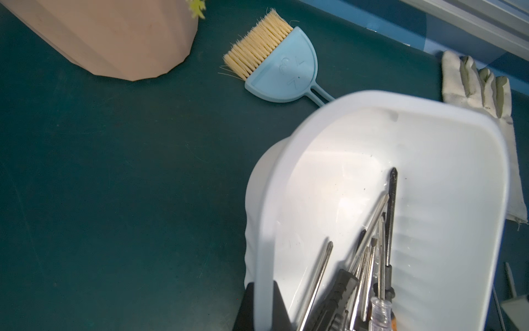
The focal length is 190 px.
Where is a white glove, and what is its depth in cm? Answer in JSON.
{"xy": [480, 92], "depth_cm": 27.4}
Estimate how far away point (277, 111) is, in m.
0.222
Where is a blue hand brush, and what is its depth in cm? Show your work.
Pixel: (272, 59)
Edges: (248, 32), (311, 99)
Size in the image = √((311 − 248)² + (99 − 32)²) = 92 px
Real size ≈ 11.1 cm
Distance = focal length × real size / size in the image = 190 × 11.1 / 92 = 22.9 cm
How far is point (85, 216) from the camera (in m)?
0.164
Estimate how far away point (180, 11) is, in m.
0.162
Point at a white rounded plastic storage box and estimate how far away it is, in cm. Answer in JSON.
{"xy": [318, 178], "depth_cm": 15.3}
